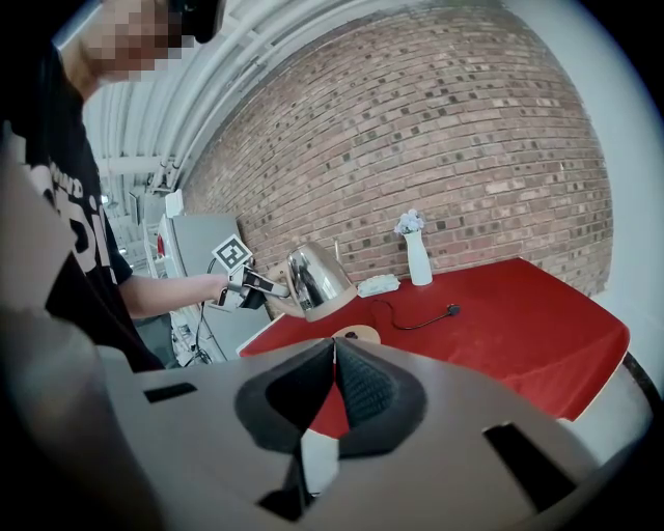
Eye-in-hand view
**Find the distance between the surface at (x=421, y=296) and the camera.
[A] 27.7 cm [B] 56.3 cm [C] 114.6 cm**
B

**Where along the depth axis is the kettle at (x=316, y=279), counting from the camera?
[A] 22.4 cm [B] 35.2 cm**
B

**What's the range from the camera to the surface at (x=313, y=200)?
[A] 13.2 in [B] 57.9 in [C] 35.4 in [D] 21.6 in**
C

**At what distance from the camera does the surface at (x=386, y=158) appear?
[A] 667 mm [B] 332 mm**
A

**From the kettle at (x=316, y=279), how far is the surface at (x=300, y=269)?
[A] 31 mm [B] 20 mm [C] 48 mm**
C

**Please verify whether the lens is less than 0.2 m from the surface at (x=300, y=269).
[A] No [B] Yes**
A

